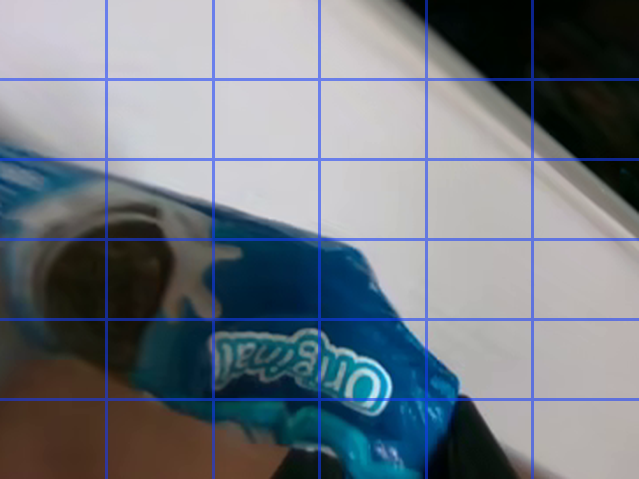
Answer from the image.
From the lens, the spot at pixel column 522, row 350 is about 26.7in away.
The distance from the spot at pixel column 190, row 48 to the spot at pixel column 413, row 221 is 10.7in.
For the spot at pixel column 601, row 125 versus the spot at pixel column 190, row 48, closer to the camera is the spot at pixel column 190, row 48.
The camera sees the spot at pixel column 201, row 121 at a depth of 22.3in.
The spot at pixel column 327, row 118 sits 21.3in from the camera.
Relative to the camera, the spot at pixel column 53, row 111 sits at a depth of 23.4in.
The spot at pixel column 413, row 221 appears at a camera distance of 23.4in.
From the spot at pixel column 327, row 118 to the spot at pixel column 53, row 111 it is 10.9in.
